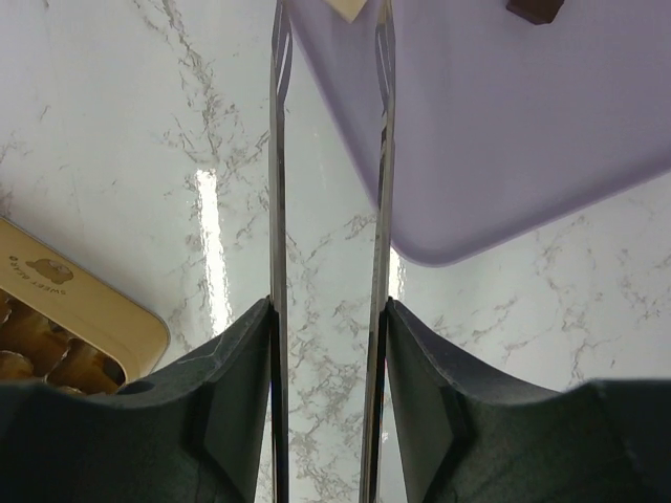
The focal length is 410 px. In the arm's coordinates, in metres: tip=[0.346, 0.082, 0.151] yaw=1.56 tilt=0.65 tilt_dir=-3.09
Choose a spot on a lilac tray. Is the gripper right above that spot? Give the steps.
Lilac tray: at (527, 123)
Spot straight below the gripper: (338, 240)
Gap right in the image ≈ 0.118 m
Gap up in the image ≈ 0.077 m
Image right, in the arm's axes = (cos(yaw), sin(yaw)) = (cos(1.56), sin(1.56)) = (0.011, 1.000)
Image up, in the arm's axes = (-sin(yaw), cos(yaw)) = (-1.000, 0.011)
Move = gap right · image right + gap up · image up = 0.118 · (0.011, 1.000) + 0.077 · (-1.000, 0.011) = (-0.076, 0.119) m
Goal = tip + move = (0.346, 0.082) + (-0.076, 0.119) = (0.270, 0.201) m
Distance to move = √((-0.076)² + 0.119²) = 0.141 m
Lined up (within 0.02 m)? 0.141 ≥ 0.02, so no
